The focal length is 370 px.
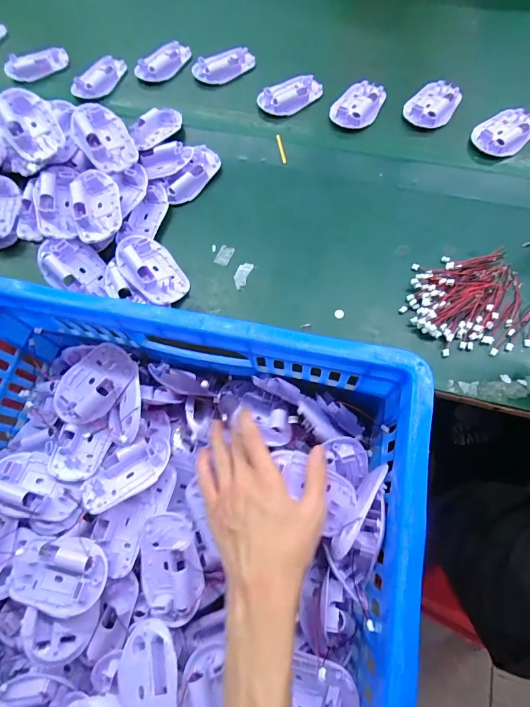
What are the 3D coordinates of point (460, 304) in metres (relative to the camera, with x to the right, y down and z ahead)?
(0.212, -0.053, 0.407)

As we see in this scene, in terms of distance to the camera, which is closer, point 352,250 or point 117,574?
point 117,574

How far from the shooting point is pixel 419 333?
41.0cm

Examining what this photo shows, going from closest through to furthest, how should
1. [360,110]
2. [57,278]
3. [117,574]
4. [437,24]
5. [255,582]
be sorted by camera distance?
[255,582]
[117,574]
[57,278]
[360,110]
[437,24]

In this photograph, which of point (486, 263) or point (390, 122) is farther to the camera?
point (390, 122)

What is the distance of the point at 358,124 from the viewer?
1.685 feet

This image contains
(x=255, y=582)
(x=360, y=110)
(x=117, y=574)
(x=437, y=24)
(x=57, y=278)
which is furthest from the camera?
(x=437, y=24)

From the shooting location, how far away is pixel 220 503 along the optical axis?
338mm

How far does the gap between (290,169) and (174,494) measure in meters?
0.424

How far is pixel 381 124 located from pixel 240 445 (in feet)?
1.565

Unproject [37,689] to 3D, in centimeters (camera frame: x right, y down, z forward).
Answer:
(-20.8, 30.8, 34.3)

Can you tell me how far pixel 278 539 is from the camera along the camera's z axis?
0.974ft

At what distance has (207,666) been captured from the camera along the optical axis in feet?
1.065

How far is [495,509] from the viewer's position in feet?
1.466

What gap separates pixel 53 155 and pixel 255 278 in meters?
0.266

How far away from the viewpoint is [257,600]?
26.8cm

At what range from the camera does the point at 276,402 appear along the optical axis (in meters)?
0.437

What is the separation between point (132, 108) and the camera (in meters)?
0.556

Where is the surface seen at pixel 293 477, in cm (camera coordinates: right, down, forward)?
(2.7, 11.8, 35.7)

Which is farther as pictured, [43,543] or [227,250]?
[227,250]

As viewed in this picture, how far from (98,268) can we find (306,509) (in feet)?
1.164

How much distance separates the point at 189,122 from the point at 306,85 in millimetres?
173

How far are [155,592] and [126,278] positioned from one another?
324 mm
